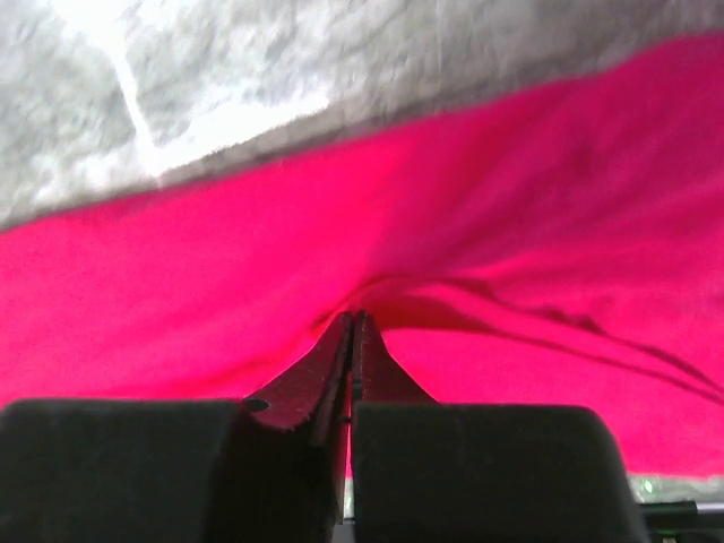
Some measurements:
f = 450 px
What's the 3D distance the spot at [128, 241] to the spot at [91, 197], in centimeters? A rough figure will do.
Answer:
2 centimeters
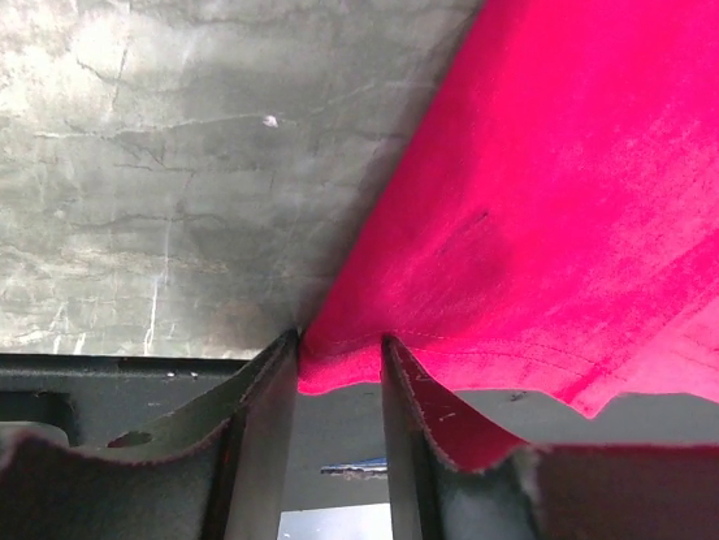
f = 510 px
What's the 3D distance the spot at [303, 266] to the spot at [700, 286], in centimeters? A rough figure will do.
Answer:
12 centimeters
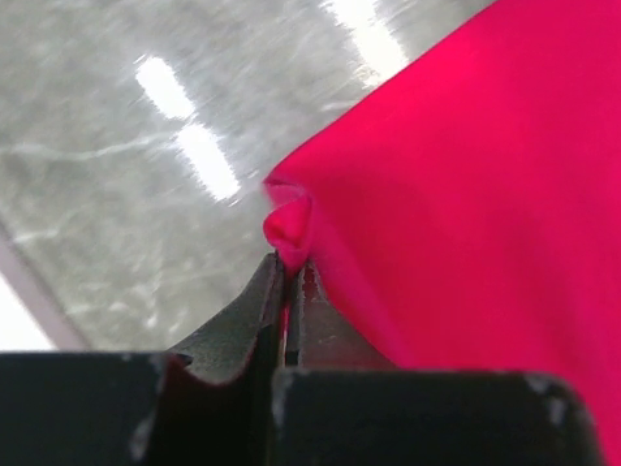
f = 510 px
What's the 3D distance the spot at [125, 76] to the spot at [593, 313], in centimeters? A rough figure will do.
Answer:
25 centimeters
